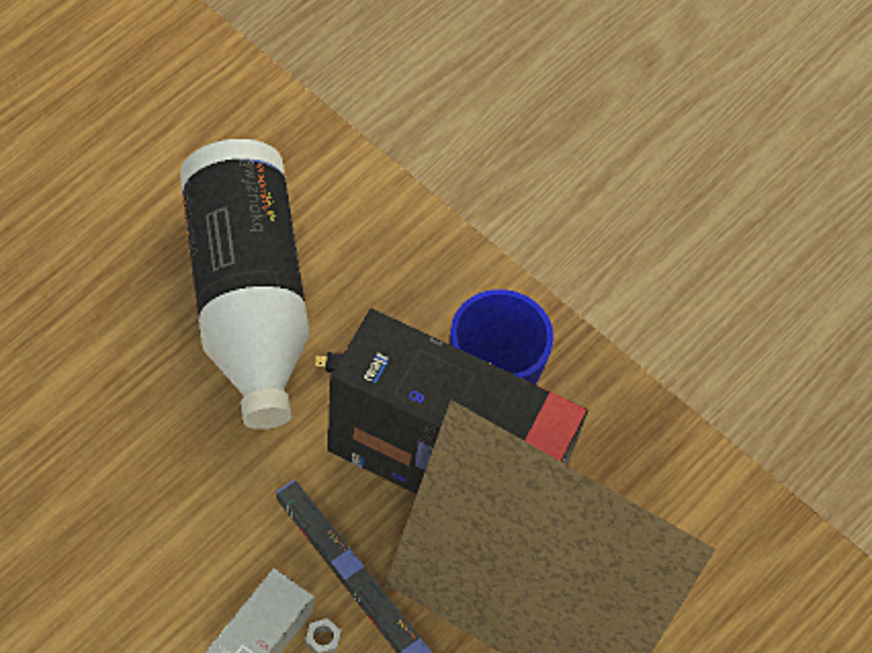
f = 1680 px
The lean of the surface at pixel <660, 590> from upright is 17°.
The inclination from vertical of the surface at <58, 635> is 90°.
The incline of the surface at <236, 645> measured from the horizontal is 0°.
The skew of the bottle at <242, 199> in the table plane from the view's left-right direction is 80°.
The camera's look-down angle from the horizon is 61°.
